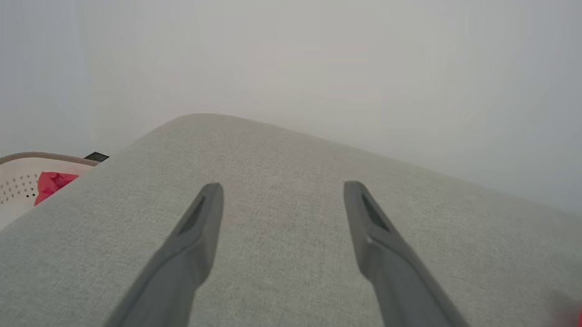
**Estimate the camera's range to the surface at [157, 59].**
64.9 cm

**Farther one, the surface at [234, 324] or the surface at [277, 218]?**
The surface at [277, 218]

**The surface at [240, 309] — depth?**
23.2 cm

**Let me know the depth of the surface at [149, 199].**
30.8 cm

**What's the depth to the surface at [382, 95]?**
59.5 cm

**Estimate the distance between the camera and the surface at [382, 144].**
65.5 cm

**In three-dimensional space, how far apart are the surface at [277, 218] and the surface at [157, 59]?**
52.8 cm

